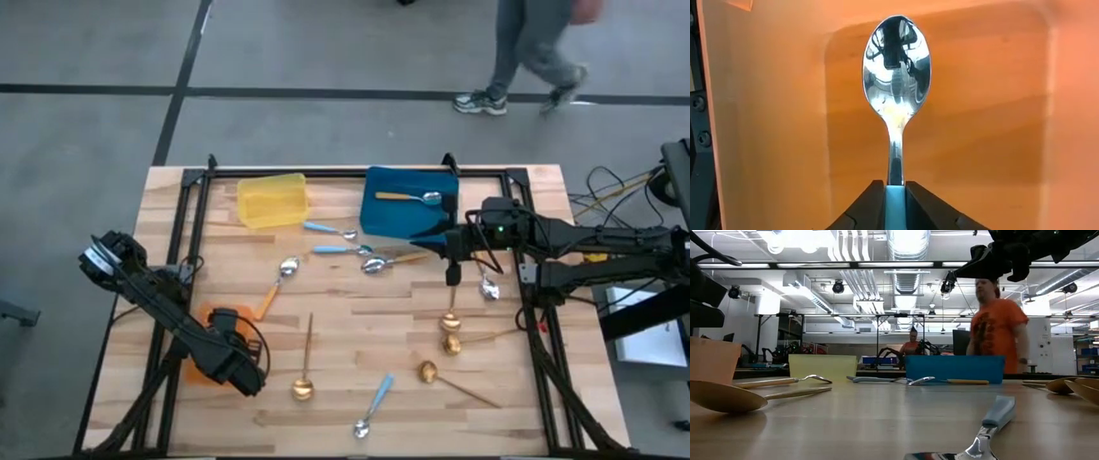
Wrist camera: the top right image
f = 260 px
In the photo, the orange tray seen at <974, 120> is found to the right of the gripper.
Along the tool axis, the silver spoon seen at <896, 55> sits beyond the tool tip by 0.9 cm.
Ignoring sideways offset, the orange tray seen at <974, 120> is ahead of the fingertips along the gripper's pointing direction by 2.6 cm.
